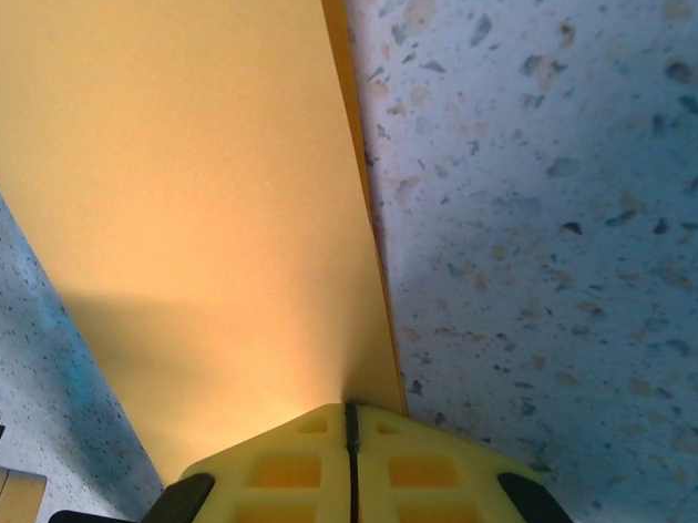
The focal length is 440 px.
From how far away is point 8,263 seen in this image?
0.533 feet

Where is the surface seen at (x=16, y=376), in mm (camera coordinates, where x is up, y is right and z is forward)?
(-55, -159, 205)

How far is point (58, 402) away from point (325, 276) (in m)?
0.172

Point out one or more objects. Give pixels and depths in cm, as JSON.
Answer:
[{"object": "flat paper", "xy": [192, 195], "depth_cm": 9.2}]

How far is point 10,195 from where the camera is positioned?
131 mm

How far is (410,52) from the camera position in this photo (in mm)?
61

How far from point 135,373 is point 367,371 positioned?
3.41 inches

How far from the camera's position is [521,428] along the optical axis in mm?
72

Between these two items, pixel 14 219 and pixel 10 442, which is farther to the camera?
pixel 10 442

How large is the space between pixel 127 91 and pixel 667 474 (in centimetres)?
11.7

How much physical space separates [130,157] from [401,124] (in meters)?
0.065

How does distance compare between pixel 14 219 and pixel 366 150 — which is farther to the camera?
pixel 14 219

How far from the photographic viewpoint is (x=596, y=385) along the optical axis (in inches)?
2.50

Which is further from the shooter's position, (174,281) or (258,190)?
(174,281)

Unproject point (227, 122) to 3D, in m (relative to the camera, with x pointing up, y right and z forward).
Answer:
(0.026, -0.022, 0.080)

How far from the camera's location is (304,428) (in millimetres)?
78

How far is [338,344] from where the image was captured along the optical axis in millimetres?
86

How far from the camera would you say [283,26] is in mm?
68
